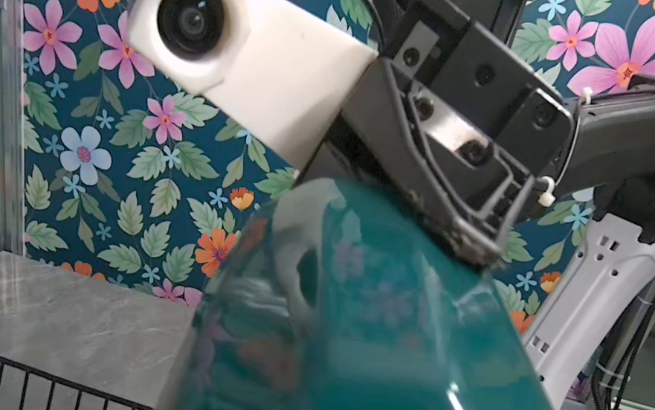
Quick one: depth of the point at (552, 14)?
=> Depth: 67.9 centimetres.
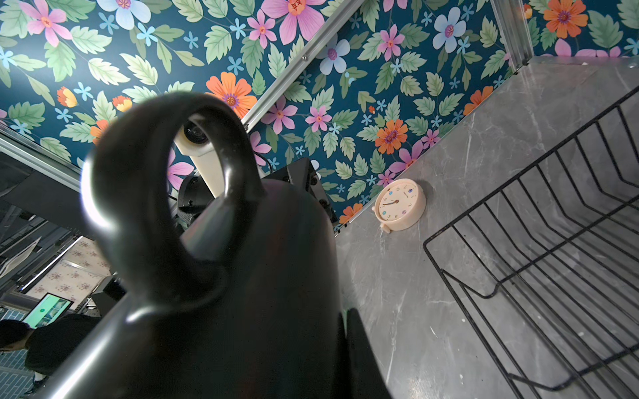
Quick one: depth of the point at (541, 223)?
=> Depth: 35.5 centimetres.
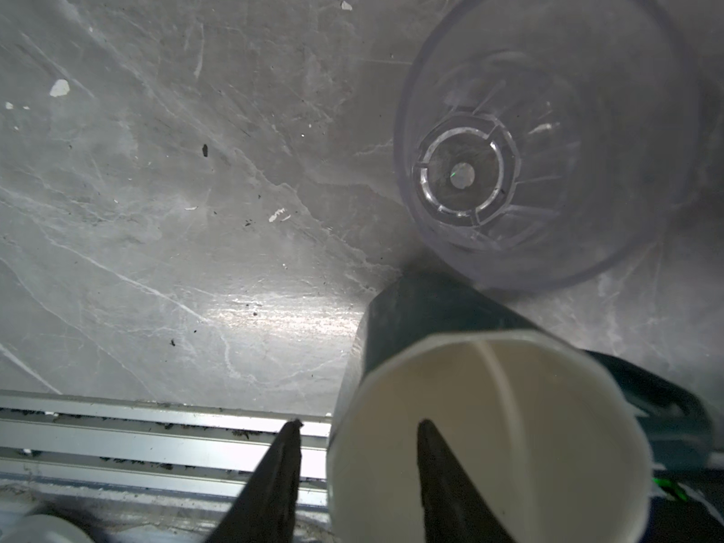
Quick one: depth of the point at (63, 357)?
=> Depth: 20.9 centimetres.
